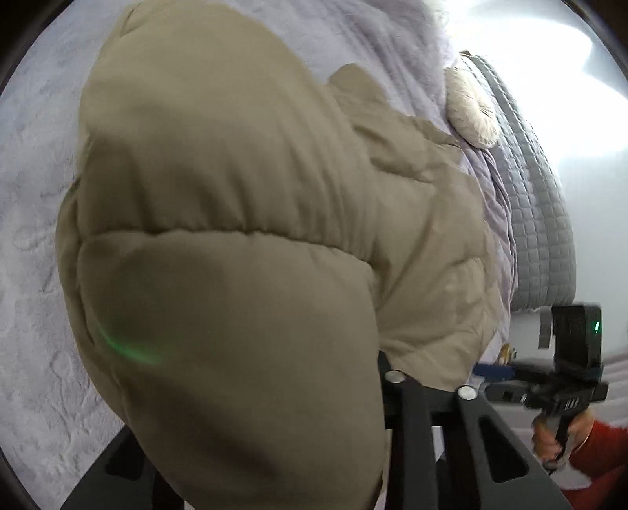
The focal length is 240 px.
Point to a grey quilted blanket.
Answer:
[541,219]

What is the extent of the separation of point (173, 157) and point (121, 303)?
0.128ft

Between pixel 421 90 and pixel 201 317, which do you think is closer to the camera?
pixel 201 317

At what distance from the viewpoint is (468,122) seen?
62.4cm

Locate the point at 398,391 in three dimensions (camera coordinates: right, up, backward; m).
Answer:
(0.028, -0.041, -0.069)

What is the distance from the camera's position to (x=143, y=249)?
0.049 m

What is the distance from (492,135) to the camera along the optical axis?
674 mm

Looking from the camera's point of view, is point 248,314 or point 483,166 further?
point 483,166

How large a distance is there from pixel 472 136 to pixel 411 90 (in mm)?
444

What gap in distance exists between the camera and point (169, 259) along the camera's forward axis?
0.167ft

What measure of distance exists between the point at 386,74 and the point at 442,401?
53.5cm

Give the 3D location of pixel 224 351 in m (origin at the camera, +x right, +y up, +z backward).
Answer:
(-0.020, -0.019, -0.049)

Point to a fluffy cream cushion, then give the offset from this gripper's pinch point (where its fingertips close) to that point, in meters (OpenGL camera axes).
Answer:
[471,114], offset (0.556, 0.567, -0.466)

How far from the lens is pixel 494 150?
0.994 m

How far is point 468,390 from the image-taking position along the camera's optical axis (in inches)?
2.65

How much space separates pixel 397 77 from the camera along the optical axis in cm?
39.3

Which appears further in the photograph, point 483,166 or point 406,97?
point 483,166

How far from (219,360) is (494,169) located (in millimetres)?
1165

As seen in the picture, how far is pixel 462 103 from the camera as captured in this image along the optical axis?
583mm
